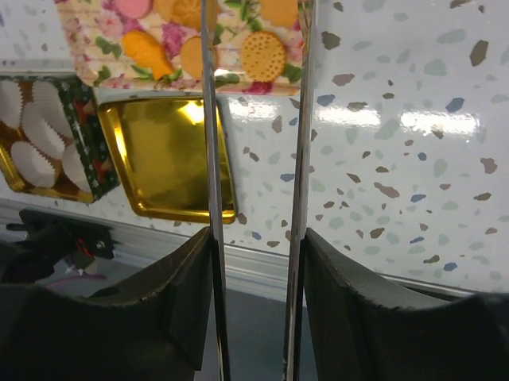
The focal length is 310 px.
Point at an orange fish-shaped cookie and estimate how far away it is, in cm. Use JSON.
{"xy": [140, 45], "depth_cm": 33.7}
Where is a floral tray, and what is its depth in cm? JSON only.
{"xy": [94, 25], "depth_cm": 36.1}
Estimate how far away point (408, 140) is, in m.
0.32
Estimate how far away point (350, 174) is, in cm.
35.8
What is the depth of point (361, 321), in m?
0.06
